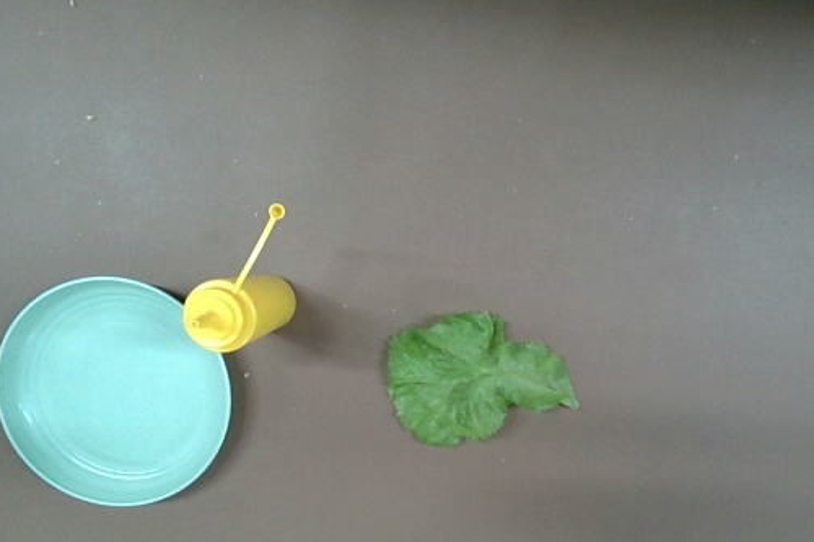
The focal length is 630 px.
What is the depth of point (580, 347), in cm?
55.5
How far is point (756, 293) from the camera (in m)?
0.55
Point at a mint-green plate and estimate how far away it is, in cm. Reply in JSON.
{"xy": [113, 406], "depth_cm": 55.0}
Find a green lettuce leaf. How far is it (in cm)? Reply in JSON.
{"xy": [456, 370], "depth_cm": 54.7}
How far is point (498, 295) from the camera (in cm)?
54.7
